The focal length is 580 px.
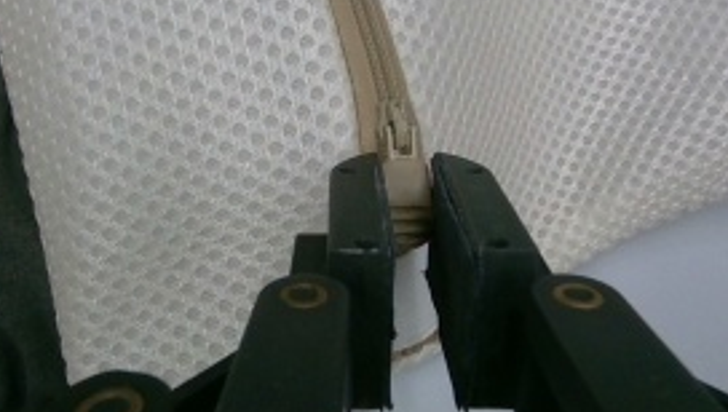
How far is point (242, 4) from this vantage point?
0.095 m

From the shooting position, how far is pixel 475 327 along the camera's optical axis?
0.074 metres

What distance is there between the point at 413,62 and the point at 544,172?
0.062m

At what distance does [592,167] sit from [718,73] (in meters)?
0.040

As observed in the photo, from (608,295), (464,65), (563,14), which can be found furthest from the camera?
(563,14)

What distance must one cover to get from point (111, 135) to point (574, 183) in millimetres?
114

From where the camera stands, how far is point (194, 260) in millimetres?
99

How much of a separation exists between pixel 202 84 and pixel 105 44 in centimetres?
1.8

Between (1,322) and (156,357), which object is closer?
(156,357)

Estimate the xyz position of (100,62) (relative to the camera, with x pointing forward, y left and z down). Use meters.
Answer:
(0.096, 0.045, -0.024)

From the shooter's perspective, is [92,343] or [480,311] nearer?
[480,311]

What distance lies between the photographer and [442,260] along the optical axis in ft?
0.286

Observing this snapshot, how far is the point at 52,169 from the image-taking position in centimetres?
10.0

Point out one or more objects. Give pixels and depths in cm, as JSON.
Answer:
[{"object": "slider", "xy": [400, 143], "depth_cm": 9.6}]

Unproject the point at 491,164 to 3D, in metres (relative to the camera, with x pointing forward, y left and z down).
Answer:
(0.133, -0.029, -0.010)

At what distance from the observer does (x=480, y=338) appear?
75 millimetres

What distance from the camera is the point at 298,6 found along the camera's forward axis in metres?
0.095

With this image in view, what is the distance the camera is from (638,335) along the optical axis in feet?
0.203
